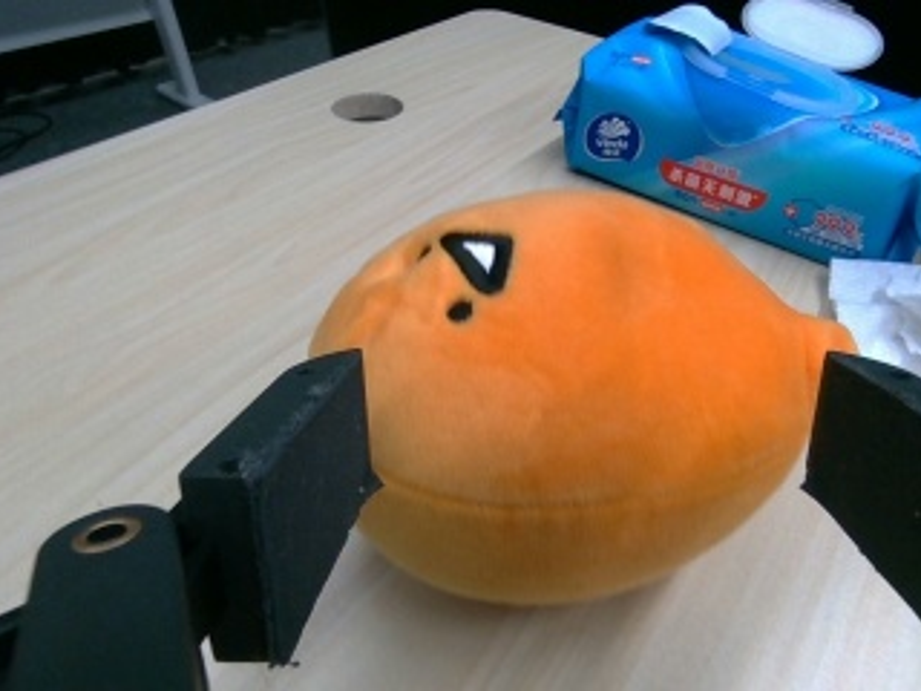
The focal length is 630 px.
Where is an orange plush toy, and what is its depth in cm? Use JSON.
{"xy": [591, 364], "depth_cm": 13.2}
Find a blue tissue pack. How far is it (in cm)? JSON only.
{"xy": [758, 139], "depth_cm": 31.5}
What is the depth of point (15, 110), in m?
1.84
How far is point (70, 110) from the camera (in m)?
1.86
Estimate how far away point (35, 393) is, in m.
0.24
